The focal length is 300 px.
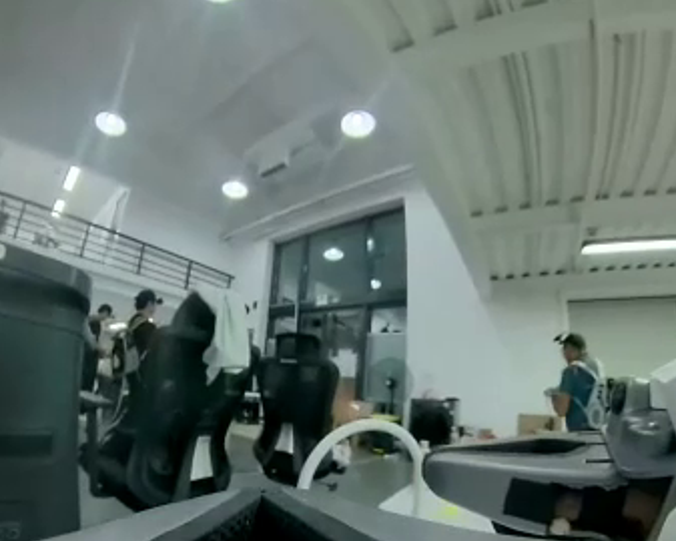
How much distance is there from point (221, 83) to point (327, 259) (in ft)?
13.202

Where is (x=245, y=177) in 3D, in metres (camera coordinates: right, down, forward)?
(-1.813, -1.978, 6.137)

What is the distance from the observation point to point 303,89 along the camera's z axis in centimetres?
449.0

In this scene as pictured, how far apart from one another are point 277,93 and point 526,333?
502.6cm

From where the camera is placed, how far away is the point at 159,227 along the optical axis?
19.407ft

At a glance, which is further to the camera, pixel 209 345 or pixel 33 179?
pixel 33 179

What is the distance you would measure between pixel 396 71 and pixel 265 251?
20.649ft

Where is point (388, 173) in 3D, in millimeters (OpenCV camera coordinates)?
(990, -1882, 6123)

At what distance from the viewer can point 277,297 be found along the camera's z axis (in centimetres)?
727.9

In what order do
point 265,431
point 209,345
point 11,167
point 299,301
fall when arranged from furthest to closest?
1. point 299,301
2. point 11,167
3. point 265,431
4. point 209,345

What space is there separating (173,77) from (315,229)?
13.977 ft

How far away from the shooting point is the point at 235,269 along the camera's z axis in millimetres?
7541

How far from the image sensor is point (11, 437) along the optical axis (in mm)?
251

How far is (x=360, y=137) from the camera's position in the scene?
17.379 feet

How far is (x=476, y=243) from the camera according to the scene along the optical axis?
3.290 metres

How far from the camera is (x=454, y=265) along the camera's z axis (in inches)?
200.39

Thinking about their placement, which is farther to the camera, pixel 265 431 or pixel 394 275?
pixel 394 275

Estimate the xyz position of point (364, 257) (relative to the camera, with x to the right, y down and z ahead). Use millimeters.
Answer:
(532, -268, 6444)

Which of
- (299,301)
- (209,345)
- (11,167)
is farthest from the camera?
(299,301)

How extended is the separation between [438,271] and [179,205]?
556.4 cm

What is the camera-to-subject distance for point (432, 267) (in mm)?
5276

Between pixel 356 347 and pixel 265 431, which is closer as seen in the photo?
pixel 265 431

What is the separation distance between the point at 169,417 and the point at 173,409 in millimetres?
33
